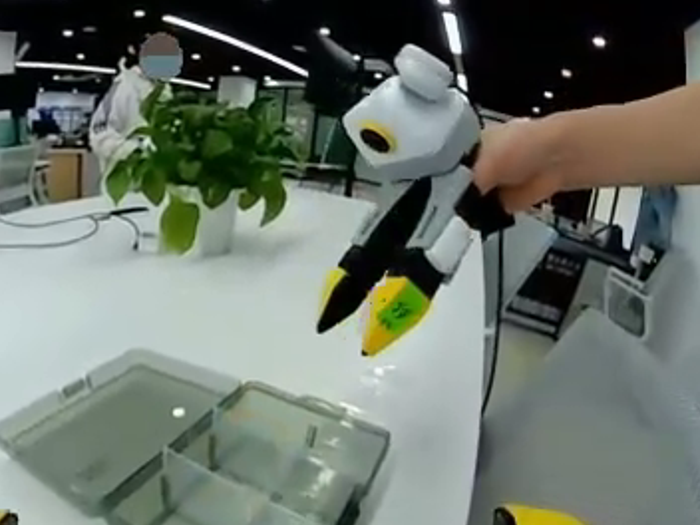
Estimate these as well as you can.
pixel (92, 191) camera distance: 388.1 cm
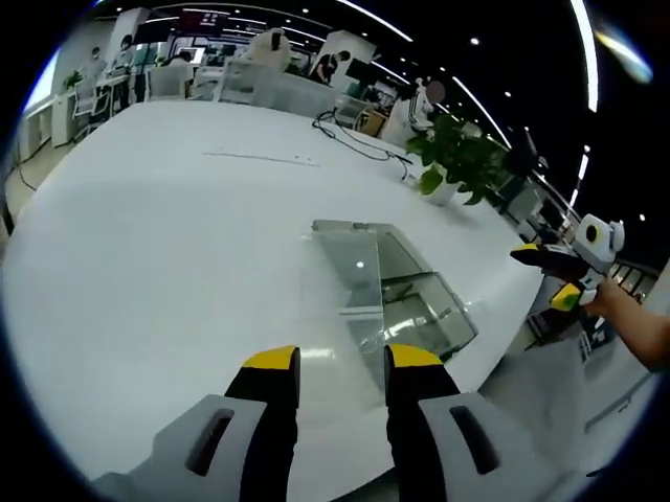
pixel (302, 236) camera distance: 31.2 cm
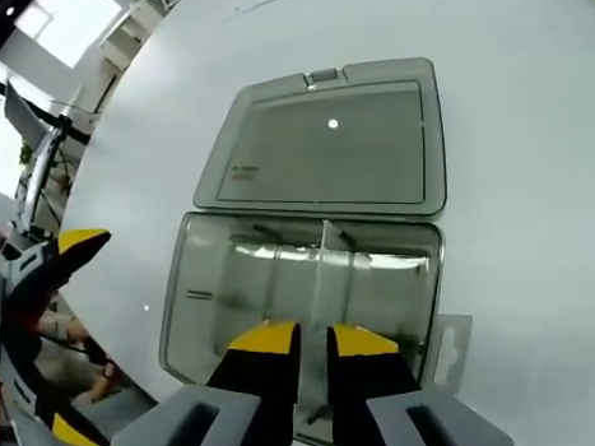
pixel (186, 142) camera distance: 28.3 cm
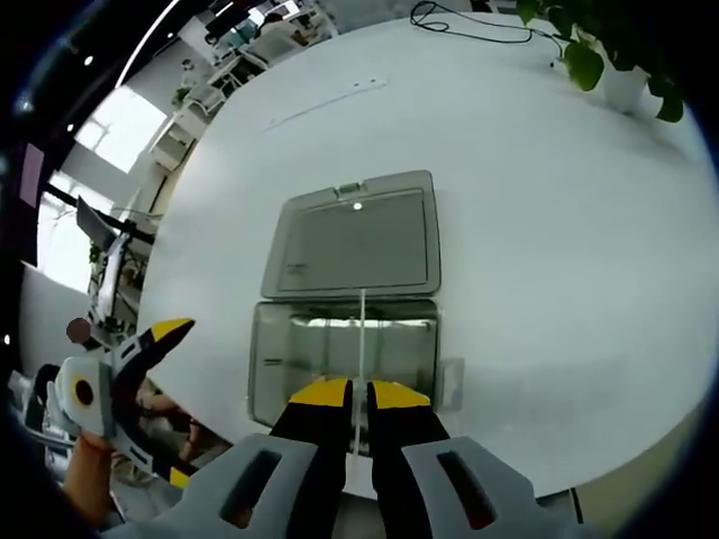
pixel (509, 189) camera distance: 18.8 cm
